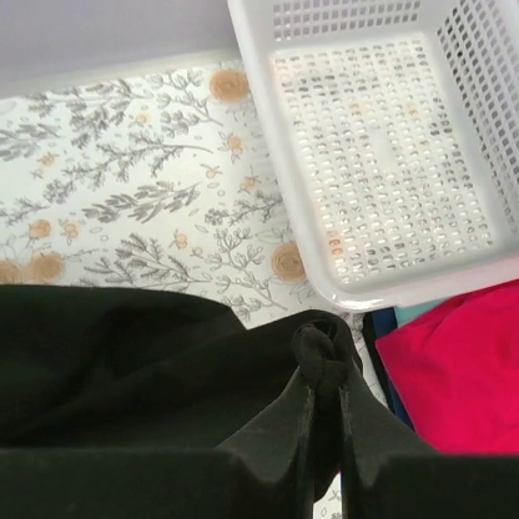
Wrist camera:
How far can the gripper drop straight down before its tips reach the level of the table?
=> 30.9cm
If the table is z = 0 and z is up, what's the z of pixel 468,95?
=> 2.5cm
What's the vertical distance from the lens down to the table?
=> 45.8cm
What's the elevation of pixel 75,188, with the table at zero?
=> 0.0cm
